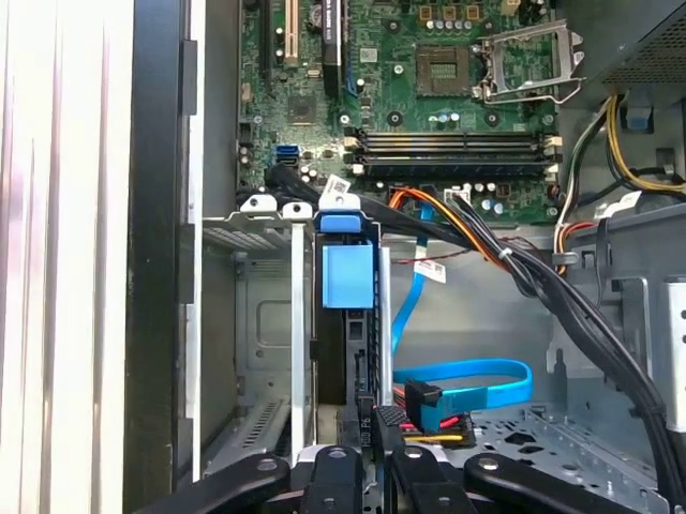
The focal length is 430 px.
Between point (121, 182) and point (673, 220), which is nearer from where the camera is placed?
point (673, 220)

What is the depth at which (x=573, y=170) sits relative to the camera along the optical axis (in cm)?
32.6

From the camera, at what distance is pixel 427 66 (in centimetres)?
33.0

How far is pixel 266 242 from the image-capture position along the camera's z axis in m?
0.28

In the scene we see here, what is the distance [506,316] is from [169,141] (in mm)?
279

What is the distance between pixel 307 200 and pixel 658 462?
0.743 ft

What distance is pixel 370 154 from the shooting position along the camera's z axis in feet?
1.04

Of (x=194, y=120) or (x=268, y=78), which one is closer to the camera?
(x=194, y=120)

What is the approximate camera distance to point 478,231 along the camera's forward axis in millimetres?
273

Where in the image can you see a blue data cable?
(472, 375)

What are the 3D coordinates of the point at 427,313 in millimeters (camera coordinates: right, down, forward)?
(68, 40, 338)

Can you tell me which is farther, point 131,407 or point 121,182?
point 121,182

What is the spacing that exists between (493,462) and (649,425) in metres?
0.14

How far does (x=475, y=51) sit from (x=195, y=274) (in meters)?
0.29

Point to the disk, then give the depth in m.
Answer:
(345, 364), 0.184 m

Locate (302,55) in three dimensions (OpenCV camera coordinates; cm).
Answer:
(-3.0, -16.3, 33.1)

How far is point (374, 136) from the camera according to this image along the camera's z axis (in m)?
0.32

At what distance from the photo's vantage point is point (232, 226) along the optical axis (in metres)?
0.20

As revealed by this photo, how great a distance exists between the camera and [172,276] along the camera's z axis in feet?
0.53
